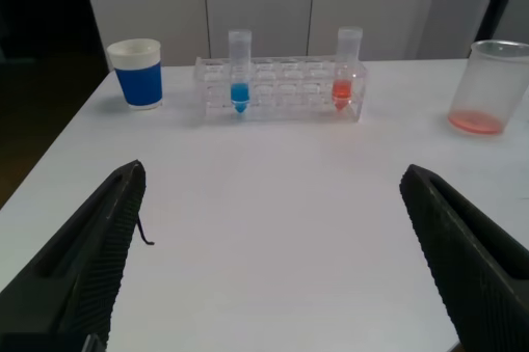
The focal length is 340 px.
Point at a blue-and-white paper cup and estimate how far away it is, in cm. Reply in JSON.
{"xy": [135, 52], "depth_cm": 52.1}
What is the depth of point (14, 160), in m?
1.811
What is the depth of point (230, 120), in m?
0.495
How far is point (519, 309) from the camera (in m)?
0.064
